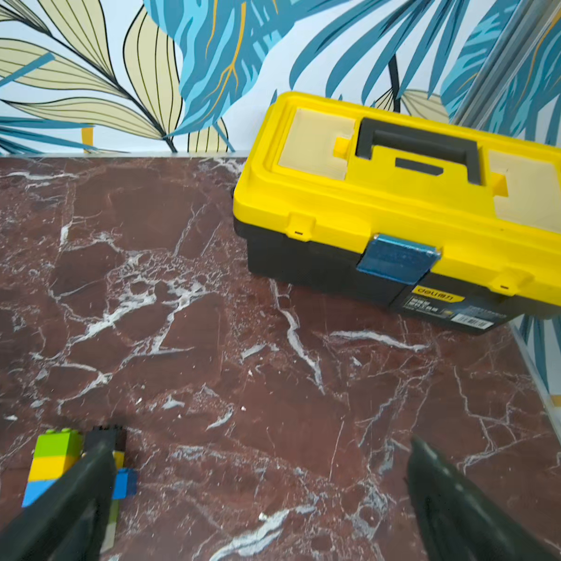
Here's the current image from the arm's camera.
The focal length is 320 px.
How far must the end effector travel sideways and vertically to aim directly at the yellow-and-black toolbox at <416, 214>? 0.144m right / 0.004m up
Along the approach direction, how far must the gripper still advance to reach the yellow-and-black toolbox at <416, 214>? 0.228m
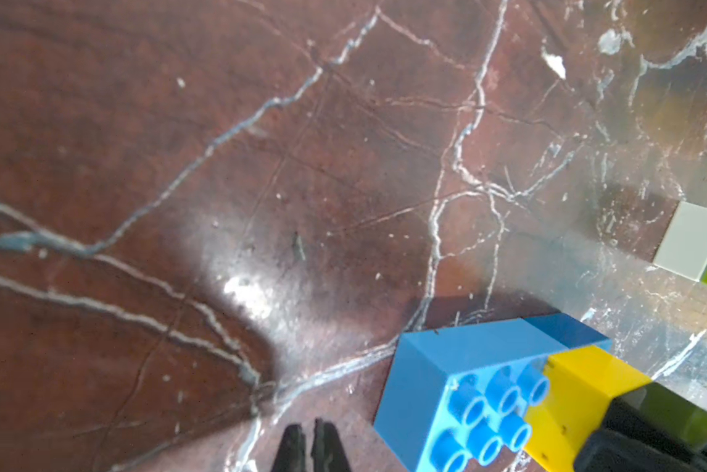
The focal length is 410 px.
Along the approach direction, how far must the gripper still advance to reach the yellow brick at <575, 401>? 0.034m
